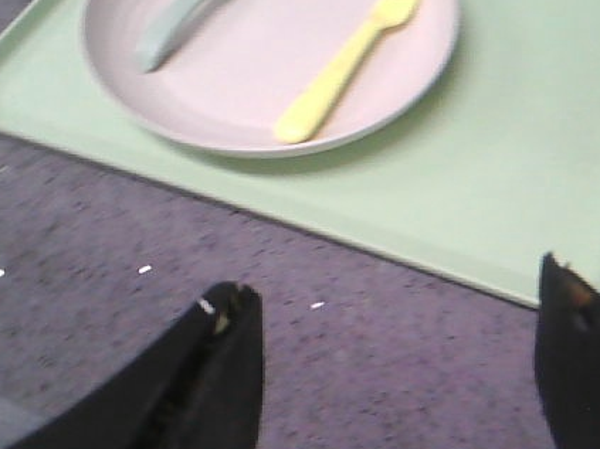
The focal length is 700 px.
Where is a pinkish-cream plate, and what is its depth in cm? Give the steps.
Location: (217, 97)
Edge pixels: (84, 26), (456, 26)
Size in pixels = 456 - 84 = 372 px
Real size ~ 22.0 cm
Distance from the camera = focal length * real size / size in pixels = 700 * 22.0 / 372 = 41.4 cm
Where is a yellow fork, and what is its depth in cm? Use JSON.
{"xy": [308, 111], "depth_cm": 39.6}
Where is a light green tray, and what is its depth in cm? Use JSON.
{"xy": [507, 167], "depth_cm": 38.5}
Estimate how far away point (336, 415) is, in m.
0.31
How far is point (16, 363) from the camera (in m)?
0.33
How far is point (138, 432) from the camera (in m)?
0.07
